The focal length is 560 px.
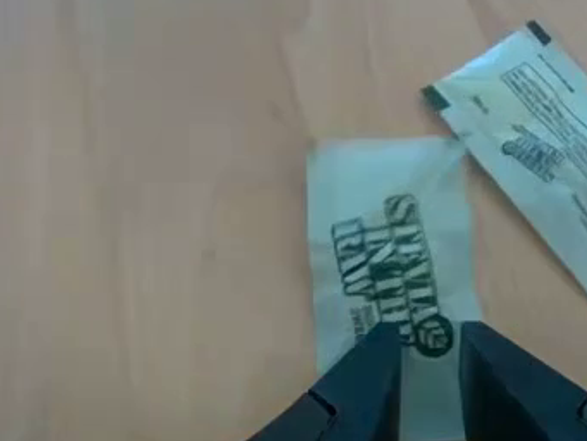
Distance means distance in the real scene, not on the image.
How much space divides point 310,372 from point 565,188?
0.219 feet

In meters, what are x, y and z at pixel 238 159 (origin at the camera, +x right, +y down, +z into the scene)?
(-0.012, -0.013, 0.127)

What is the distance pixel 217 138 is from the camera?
12.9cm

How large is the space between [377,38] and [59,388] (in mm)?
103

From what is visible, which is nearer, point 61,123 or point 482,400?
point 482,400

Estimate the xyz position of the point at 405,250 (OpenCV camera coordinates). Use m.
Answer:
(0.023, 0.006, 0.114)

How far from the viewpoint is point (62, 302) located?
11.9 centimetres

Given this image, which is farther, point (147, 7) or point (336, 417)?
point (147, 7)

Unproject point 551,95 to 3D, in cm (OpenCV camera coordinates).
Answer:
(5.9, -2.9, 12.3)

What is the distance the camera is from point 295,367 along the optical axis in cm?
10.8

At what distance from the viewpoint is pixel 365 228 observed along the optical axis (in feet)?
0.383

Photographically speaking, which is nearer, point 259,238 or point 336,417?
point 336,417

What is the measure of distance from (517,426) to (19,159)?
0.384 ft

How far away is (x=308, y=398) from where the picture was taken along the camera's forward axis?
7.1 cm

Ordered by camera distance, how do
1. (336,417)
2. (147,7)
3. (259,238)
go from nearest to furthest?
1. (336,417)
2. (259,238)
3. (147,7)

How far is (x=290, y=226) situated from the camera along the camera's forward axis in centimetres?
12.0

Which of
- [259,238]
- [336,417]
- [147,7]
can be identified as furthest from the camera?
[147,7]

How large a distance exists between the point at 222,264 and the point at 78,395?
3.7cm

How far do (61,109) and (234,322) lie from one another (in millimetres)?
66

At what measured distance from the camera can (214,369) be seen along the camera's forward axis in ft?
0.361

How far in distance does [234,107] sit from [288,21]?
27 mm

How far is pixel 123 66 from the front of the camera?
0.455 feet

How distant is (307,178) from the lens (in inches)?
4.85
